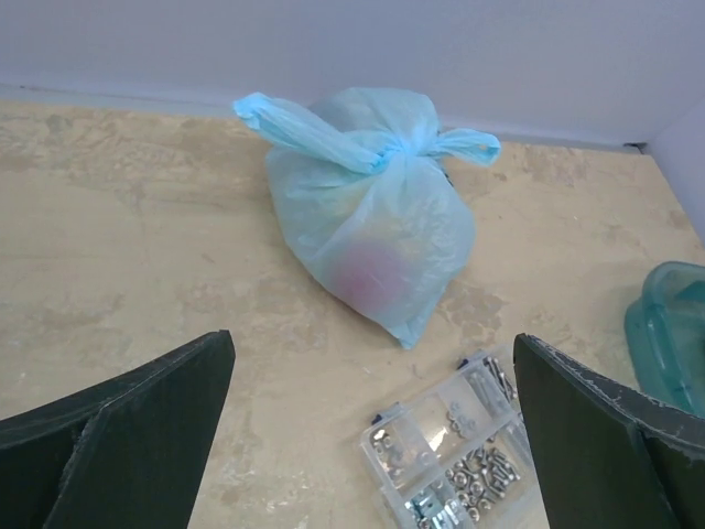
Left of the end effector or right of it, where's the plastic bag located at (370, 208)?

Left, that's it.

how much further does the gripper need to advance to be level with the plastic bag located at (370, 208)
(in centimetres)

Close to 24.7 cm.

